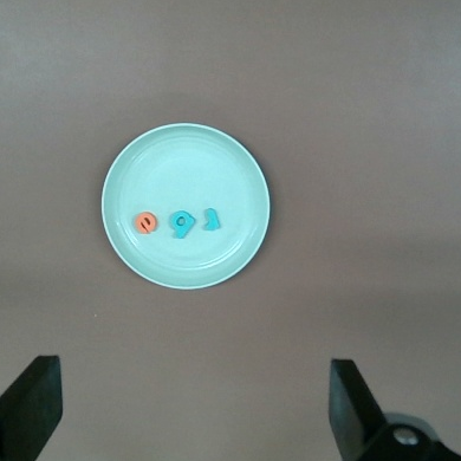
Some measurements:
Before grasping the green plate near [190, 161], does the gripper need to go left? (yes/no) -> yes
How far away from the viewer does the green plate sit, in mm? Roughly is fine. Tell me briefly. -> That's 552 mm.
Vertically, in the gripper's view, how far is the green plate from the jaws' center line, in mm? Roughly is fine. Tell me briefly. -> Go 64 mm up.
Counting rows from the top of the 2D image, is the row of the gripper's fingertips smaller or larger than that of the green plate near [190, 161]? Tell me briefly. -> The row number is larger for the gripper's fingertips.
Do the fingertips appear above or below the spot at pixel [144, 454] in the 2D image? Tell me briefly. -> The fingertips appear above the spot at pixel [144, 454] in the 2D image.
